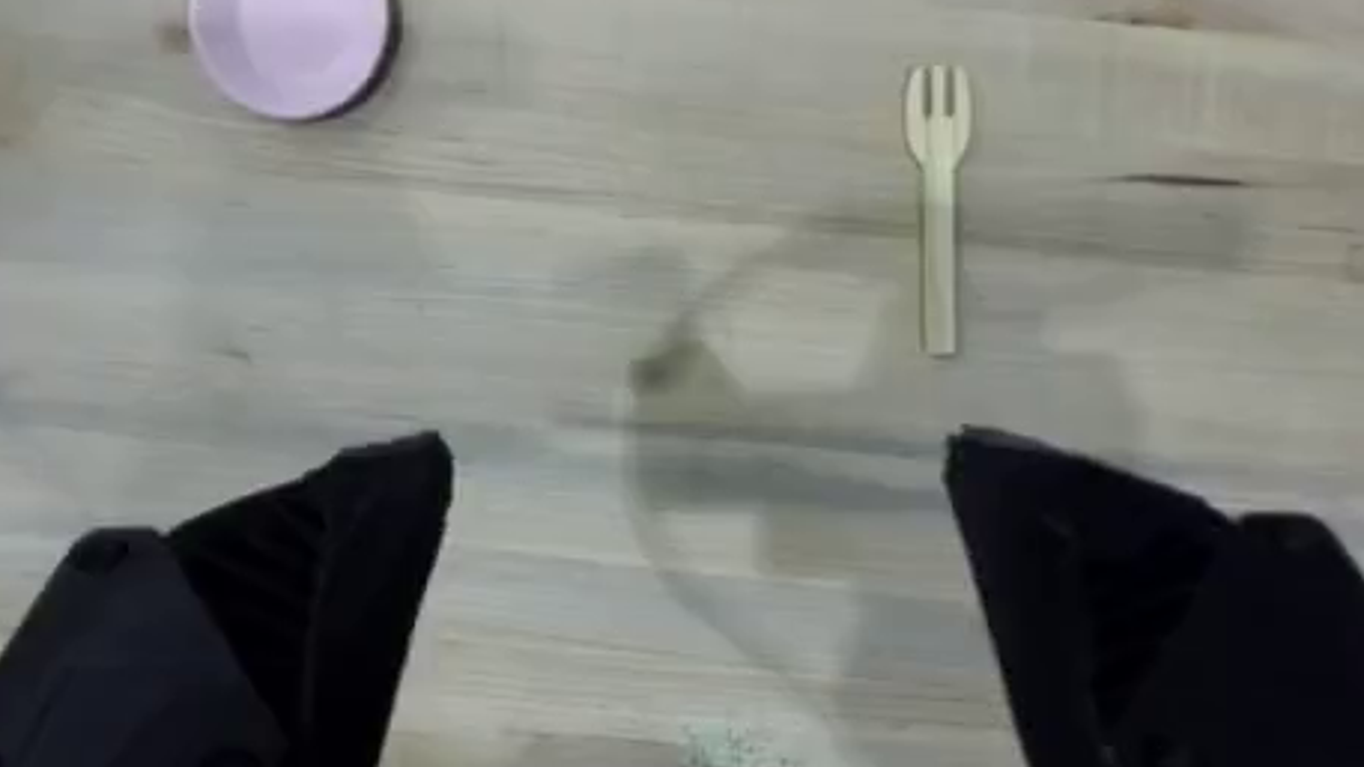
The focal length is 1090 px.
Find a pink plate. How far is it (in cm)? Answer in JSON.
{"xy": [291, 1], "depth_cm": 43.1}
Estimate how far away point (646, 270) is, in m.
0.442
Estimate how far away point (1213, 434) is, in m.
0.440
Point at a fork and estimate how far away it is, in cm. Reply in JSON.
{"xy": [938, 105], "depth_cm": 42.9}
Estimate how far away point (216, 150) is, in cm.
44.4
